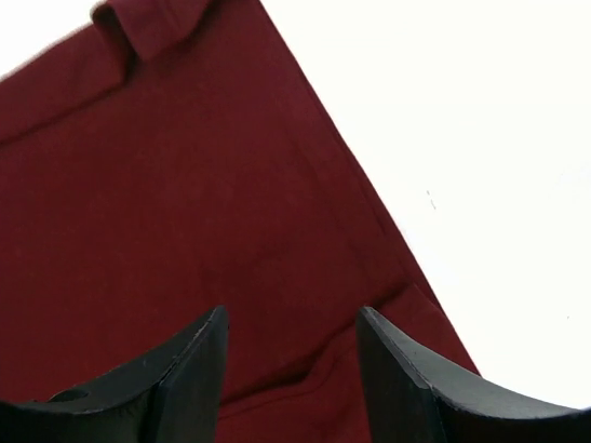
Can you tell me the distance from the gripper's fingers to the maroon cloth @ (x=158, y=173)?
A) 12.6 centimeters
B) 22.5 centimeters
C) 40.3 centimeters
A) 12.6 centimeters

